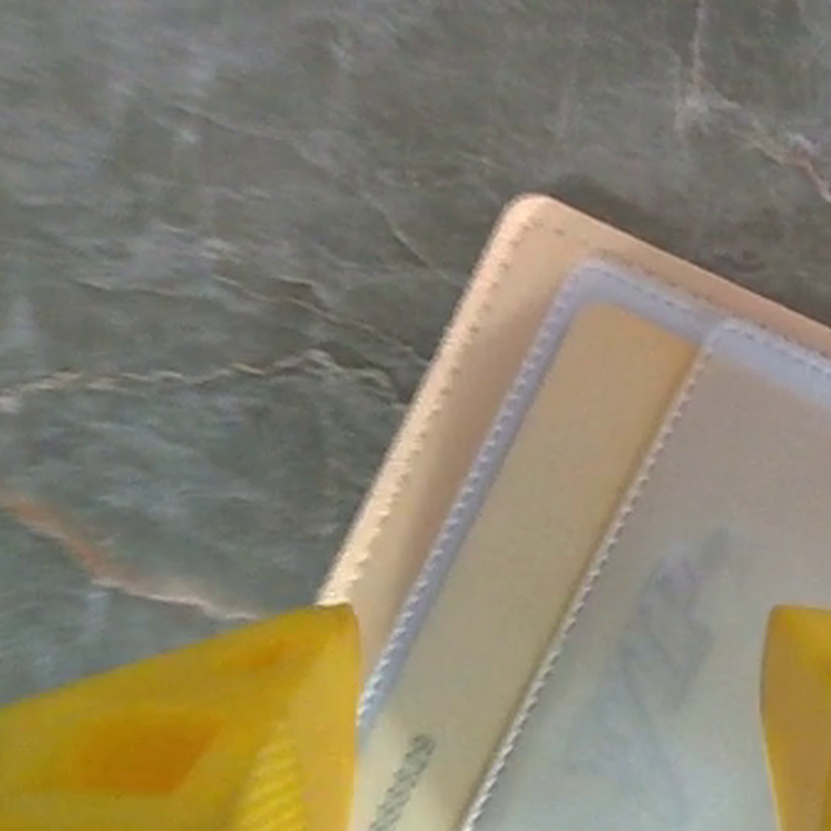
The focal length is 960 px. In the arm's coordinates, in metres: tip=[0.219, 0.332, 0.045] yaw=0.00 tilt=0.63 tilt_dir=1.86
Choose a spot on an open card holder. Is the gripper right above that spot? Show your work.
Open card holder: at (748, 497)
Spot straight below the gripper: (607, 604)
Offset right in the image ≈ 0.018 m
Offset up in the image ≈ 0.013 m
Image right, in the arm's axes = (cos(yaw), sin(yaw)) = (cos(0.00), sin(0.00)) = (1.000, 0.000)
Image up, in the arm's axes = (-sin(yaw), cos(yaw)) = (0.000, 1.000)
Move = offset right * image right + offset up * image up = 0.018 * (1.000, 0.000) + 0.013 * (0.000, 1.000) = (0.018, 0.013) m
Target = tip + move = (0.219, 0.332) + (0.018, 0.013) = (0.237, 0.345) m
Distance to move = sqrt(0.018^2 + 0.013^2) = 0.022 m
Lined up (within 0.02 m)? 0.022 >= 0.02, so no
